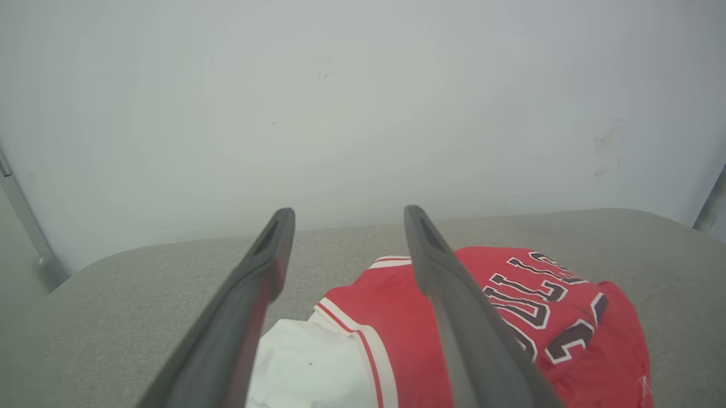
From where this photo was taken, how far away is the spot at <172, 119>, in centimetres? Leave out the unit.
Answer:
53.3
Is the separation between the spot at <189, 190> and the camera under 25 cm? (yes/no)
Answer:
No
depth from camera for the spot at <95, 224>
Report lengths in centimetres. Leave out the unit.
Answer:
58.9
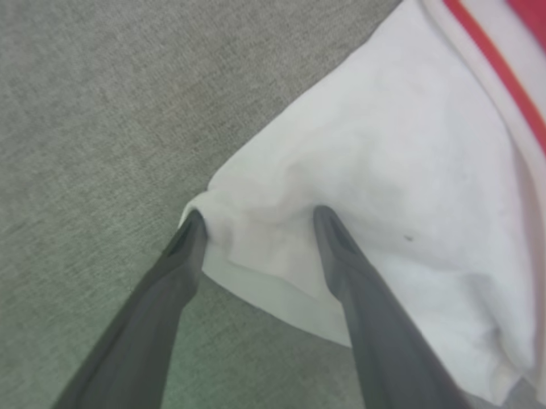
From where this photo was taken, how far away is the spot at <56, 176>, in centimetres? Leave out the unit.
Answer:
9.2
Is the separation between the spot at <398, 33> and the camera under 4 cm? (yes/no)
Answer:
No
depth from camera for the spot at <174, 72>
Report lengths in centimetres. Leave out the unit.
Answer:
9.1
